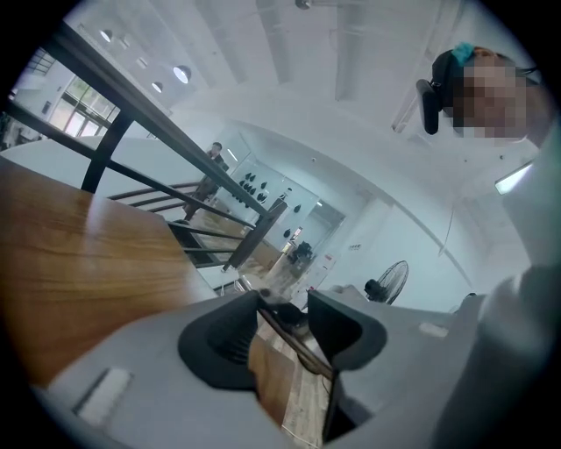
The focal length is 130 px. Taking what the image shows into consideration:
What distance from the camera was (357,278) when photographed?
1331 millimetres

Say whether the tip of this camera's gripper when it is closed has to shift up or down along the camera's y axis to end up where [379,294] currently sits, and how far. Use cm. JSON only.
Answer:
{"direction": "down", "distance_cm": 58.8}

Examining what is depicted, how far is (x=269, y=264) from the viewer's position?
10.085 feet

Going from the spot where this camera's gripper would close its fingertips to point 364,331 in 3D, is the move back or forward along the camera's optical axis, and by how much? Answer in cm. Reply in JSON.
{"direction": "back", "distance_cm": 6.2}

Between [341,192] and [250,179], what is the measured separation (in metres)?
2.740

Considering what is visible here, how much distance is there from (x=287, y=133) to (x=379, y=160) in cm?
142.3

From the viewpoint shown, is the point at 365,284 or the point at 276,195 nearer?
the point at 365,284

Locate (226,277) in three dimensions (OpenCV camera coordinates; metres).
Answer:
(-0.656, 0.600, 1.458)

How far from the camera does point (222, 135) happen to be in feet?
8.624

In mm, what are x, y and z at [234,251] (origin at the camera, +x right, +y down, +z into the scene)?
(-535, 272, 1443)

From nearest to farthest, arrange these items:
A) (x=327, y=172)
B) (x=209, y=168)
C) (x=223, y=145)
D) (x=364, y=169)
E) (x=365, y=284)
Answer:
(x=209, y=168) < (x=365, y=284) < (x=364, y=169) < (x=223, y=145) < (x=327, y=172)

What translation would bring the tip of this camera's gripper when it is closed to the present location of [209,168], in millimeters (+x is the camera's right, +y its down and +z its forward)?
(-358, -340, 462)

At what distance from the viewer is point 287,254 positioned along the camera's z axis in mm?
4379

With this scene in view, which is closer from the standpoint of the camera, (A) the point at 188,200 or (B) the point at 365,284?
(A) the point at 188,200

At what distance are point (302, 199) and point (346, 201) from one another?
3.902 ft

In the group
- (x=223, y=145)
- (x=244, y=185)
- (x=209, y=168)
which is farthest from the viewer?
(x=244, y=185)

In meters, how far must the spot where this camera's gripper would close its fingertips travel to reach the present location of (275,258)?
3.043

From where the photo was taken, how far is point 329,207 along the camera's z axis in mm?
3969

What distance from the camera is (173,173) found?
1.557 m

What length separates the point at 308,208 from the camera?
356.6 cm

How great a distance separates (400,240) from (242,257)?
6.620ft

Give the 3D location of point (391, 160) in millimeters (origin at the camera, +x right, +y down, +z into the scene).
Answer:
(1554, -943, 1447)

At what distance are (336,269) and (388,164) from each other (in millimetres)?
1799

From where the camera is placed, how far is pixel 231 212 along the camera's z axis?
141.34 inches

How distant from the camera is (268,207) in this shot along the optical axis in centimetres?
372.2

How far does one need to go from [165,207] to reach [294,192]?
304.0cm

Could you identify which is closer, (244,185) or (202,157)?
(202,157)
